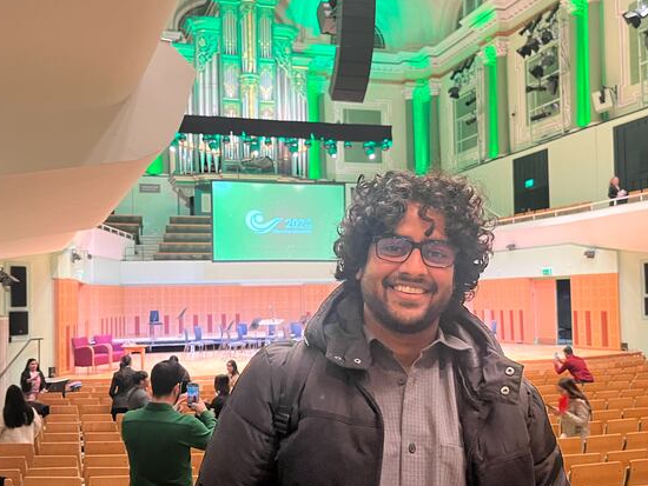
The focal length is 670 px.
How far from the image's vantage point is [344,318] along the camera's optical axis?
1361 mm

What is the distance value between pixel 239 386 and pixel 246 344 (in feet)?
56.8

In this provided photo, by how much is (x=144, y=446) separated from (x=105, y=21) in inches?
81.1

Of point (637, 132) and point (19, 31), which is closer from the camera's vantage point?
point (19, 31)

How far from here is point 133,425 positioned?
3349 millimetres

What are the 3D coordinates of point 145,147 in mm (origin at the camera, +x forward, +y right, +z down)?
(4074, -1098, -585)

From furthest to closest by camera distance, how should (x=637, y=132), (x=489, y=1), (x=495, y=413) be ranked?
(x=489, y=1) > (x=637, y=132) > (x=495, y=413)

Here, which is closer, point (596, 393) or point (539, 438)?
point (539, 438)

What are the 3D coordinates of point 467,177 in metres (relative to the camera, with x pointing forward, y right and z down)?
(1.44, 0.30, -0.14)

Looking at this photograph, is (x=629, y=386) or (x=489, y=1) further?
(x=489, y=1)

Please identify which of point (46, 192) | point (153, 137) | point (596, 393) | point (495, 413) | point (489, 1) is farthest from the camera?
point (489, 1)

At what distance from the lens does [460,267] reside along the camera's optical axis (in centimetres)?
142

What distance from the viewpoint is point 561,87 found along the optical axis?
18.8 metres

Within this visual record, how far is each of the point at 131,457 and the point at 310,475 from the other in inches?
102

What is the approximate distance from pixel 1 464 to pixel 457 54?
70.0ft

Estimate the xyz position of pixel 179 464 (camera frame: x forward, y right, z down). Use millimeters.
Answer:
(3443, -761, 1168)

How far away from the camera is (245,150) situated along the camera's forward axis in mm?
22167

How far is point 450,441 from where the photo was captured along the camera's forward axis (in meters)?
1.25

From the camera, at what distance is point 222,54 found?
22.4 meters

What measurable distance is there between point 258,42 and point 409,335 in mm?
22476

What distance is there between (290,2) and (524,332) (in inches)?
554

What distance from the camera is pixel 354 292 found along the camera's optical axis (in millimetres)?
1407

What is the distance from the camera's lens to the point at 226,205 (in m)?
18.8
